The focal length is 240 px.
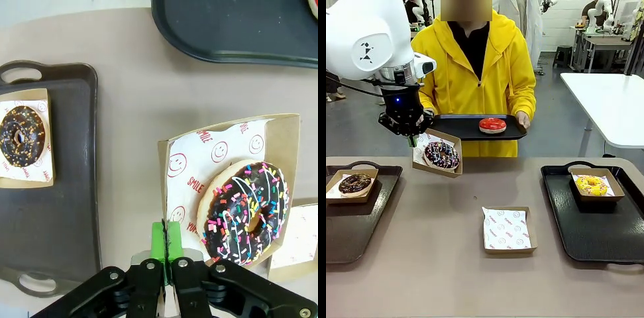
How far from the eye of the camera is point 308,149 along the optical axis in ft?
1.175

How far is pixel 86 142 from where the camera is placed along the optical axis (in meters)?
0.356

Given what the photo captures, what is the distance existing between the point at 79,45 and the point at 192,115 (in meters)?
0.215

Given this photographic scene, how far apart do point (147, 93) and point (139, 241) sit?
0.234 meters

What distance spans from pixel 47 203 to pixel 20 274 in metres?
0.181

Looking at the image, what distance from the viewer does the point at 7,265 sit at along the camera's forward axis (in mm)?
386

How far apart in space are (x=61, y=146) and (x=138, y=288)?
1.035 ft

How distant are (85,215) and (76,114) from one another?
6.30 inches

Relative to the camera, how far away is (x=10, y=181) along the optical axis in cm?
34.3

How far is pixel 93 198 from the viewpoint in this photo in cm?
36.5

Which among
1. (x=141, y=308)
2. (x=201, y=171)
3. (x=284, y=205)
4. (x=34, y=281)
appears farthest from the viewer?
(x=34, y=281)

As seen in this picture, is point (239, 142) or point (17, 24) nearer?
point (239, 142)

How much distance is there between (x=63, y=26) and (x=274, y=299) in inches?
17.17

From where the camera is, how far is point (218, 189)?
156 mm

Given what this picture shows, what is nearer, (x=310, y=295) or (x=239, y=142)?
(x=239, y=142)

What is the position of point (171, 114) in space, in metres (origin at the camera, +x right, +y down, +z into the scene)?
(0.019, -0.067, 0.354)

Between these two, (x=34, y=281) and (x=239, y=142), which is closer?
(x=239, y=142)

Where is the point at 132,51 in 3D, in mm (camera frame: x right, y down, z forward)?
(-41, -165, 344)

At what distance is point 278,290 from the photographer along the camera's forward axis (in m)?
0.077

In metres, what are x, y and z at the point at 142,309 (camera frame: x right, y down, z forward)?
(-0.006, 0.054, 0.075)

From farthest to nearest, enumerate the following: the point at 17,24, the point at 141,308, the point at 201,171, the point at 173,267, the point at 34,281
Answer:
the point at 34,281 > the point at 17,24 > the point at 201,171 > the point at 173,267 > the point at 141,308

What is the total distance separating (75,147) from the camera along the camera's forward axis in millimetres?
357

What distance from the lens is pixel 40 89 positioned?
0.314 metres
